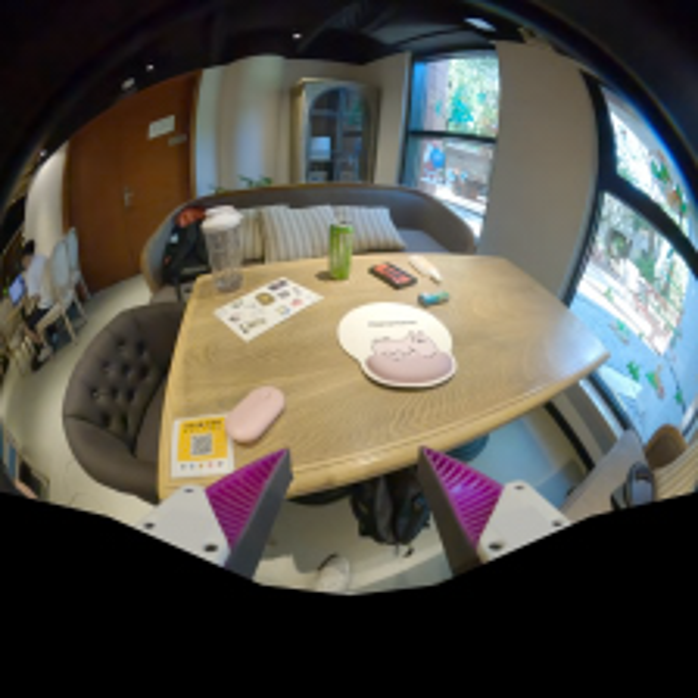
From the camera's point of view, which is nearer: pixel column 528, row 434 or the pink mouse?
The pink mouse is in front.

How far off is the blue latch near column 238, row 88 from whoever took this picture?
I don't see the blue latch anywhere in the frame.

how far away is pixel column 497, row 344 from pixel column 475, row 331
Just about 5.8cm.

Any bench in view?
yep

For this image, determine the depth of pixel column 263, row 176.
I'd estimate 242.1cm.

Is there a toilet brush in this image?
nope

